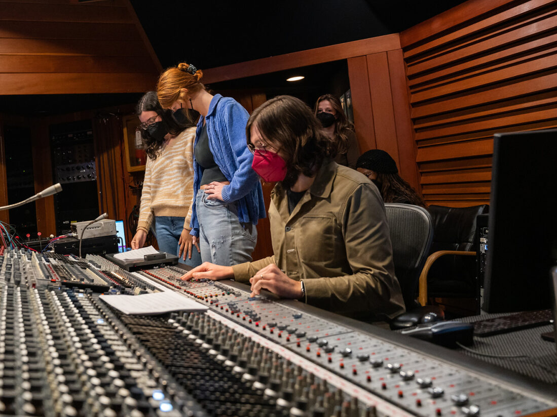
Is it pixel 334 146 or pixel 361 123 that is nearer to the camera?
pixel 334 146

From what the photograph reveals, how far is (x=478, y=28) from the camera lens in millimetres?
3478

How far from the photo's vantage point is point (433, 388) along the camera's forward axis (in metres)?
0.77

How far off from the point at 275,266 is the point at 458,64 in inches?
111

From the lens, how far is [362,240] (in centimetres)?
164

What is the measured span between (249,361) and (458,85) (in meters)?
3.30

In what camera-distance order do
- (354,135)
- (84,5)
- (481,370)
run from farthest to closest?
1. (84,5)
2. (354,135)
3. (481,370)

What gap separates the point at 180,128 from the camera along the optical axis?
310cm

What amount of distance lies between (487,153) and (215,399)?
10.8 feet

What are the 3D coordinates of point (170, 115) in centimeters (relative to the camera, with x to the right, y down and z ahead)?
(-64, -56, 309)

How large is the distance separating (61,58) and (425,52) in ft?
11.8

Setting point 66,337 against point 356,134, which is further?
point 356,134

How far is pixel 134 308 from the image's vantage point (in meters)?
1.20

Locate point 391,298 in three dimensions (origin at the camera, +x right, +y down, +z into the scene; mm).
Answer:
(342, 275, 1649)

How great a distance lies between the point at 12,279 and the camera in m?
1.48

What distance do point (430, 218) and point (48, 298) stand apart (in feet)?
4.25

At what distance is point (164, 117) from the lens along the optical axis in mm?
3104

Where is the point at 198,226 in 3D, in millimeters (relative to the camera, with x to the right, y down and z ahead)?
(-415, 96, 2723)

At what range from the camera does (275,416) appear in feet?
2.12

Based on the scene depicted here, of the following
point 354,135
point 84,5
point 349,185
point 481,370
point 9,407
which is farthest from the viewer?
point 84,5

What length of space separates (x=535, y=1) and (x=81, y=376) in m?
3.26

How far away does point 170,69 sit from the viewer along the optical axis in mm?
2686

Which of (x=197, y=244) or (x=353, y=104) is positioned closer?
(x=197, y=244)
